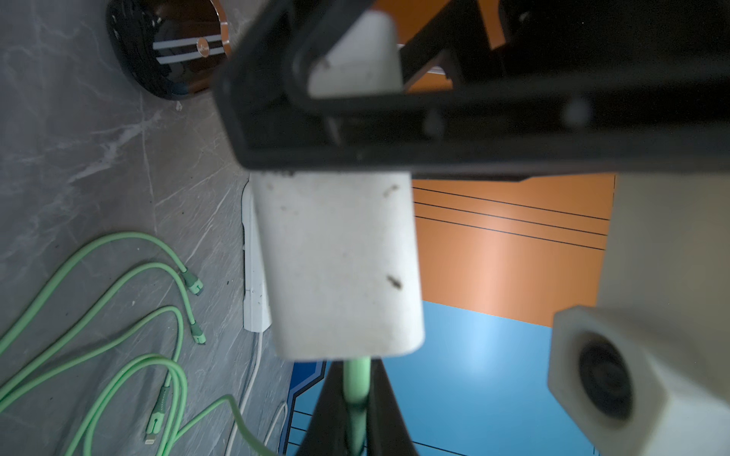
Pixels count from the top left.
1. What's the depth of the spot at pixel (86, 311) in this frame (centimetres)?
15.1 centimetres
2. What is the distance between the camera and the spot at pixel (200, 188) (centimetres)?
22.6 centimetres
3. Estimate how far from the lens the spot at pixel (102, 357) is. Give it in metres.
0.164 metres
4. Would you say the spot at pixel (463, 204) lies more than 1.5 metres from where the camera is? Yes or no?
No
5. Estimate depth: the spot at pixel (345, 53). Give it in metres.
0.041 metres
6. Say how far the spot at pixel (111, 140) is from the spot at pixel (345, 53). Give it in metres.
0.178 metres
